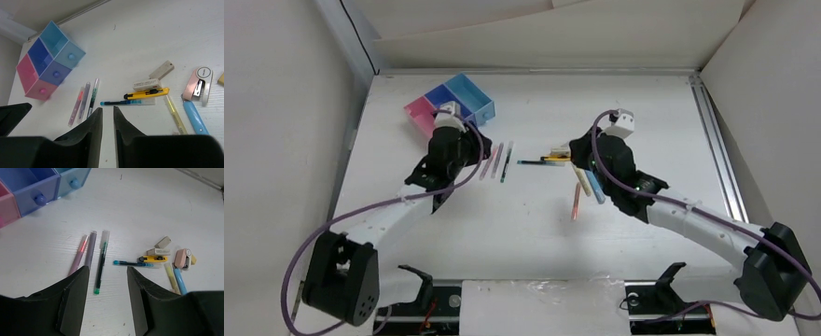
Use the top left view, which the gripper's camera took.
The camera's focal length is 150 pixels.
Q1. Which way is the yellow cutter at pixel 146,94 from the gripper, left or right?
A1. Right

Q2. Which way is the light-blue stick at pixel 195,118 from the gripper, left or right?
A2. Right

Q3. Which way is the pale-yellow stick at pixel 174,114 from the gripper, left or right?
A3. Right

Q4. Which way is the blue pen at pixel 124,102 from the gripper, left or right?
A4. Right

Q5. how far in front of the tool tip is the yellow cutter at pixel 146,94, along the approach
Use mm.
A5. 123 millimetres

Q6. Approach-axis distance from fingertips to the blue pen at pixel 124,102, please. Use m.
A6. 0.122 metres

